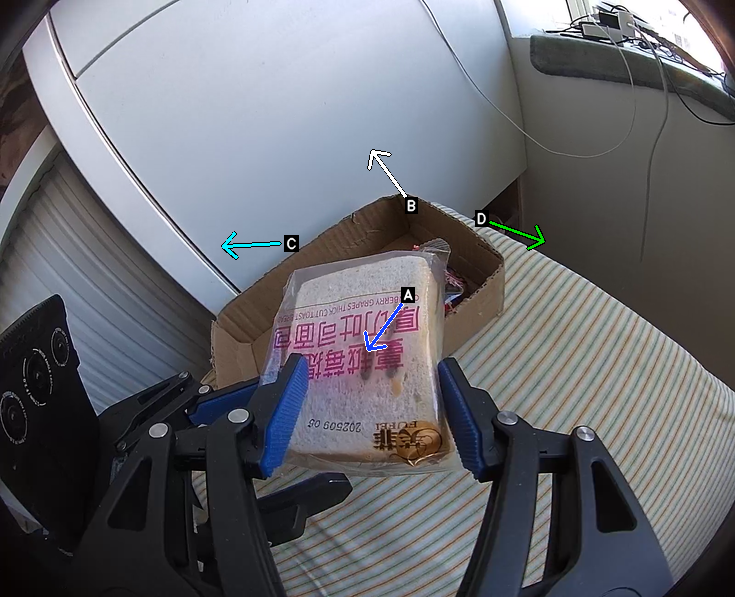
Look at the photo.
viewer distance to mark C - 28.5 cm
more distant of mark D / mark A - Mark D
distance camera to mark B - 33.2 cm
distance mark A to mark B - 29.7 cm
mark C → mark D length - 72.8 cm
